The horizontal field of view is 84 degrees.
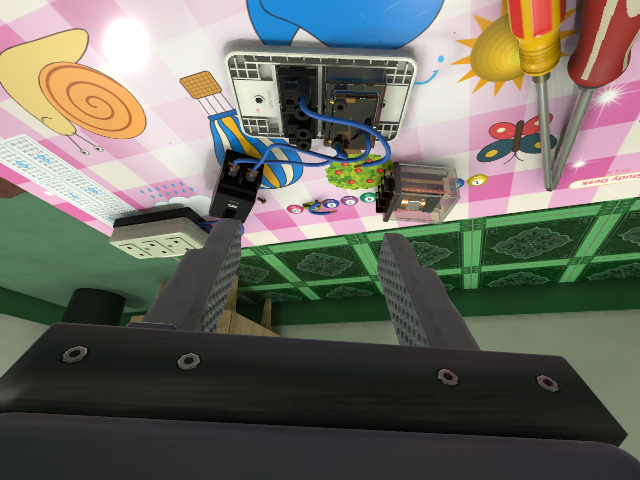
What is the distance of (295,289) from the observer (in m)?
1.349

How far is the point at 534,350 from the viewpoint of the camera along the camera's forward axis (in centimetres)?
111.7

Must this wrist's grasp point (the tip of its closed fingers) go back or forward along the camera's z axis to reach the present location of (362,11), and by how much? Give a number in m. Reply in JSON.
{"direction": "forward", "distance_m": 0.031}

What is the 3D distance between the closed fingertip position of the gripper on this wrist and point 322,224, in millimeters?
239

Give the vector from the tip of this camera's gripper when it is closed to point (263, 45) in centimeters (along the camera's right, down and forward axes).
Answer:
(-3.0, -11.8, 4.9)

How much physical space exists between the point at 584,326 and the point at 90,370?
4.481 ft

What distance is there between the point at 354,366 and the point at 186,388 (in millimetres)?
31

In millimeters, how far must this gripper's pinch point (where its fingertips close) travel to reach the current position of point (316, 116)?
88

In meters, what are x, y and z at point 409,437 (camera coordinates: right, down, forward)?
(0.015, 0.032, 0.059)

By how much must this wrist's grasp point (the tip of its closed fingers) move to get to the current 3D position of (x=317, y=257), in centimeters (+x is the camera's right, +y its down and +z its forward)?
(-0.4, 5.1, 91.9)

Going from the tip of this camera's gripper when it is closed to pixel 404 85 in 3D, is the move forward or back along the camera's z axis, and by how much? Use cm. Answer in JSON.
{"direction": "forward", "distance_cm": 6.5}

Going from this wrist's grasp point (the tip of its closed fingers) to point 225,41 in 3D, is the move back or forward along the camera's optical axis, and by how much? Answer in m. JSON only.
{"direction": "forward", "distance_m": 0.050}

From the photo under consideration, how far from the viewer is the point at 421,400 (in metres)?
0.065

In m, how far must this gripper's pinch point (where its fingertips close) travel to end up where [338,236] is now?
0.795

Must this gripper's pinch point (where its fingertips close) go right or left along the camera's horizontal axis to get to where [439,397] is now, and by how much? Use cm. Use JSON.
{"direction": "right", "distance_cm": 2.6}

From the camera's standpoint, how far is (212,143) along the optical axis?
292mm

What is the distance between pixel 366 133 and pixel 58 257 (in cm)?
130.4

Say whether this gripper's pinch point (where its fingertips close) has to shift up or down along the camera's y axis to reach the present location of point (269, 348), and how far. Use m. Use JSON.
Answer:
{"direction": "down", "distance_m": 0.020}

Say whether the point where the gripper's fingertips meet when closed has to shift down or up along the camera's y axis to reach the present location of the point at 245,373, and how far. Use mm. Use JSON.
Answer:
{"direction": "down", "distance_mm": 22}

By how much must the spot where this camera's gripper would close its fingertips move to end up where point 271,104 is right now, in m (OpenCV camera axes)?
(-0.030, -0.096, 0.082)
